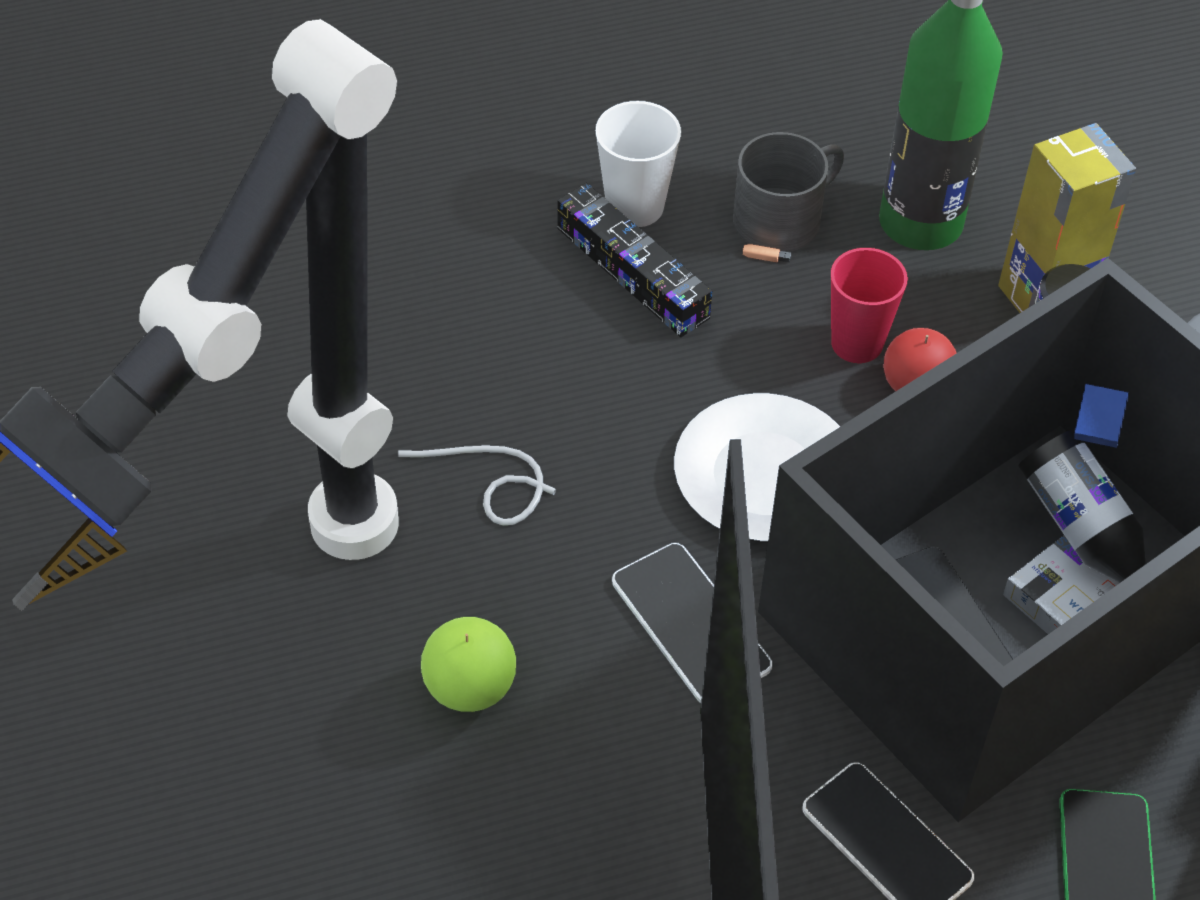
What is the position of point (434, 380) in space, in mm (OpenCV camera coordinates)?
(-160, -67, 2015)

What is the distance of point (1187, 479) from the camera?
73.57 inches

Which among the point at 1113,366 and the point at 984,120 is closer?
the point at 1113,366

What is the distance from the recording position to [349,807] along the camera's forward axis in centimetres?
173.7

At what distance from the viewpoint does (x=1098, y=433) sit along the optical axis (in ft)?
5.950

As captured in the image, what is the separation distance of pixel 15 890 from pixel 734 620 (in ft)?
2.252

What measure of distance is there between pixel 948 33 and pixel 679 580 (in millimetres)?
566

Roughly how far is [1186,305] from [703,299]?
1.612 feet

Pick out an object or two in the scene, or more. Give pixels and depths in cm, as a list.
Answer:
- plug (766, 253): 210.8 cm

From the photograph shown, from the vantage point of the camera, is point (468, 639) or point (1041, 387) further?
point (1041, 387)

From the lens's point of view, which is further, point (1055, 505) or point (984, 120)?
point (984, 120)

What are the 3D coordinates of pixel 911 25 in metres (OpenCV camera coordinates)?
(0.350, -0.477, 2.334)

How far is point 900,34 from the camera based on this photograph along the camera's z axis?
2.325 meters

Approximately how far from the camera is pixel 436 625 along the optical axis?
72.68 inches

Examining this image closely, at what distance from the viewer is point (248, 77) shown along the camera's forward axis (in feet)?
7.435

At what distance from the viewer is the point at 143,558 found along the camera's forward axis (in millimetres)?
1884

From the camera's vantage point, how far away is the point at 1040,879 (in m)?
1.708

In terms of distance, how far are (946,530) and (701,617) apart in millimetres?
250
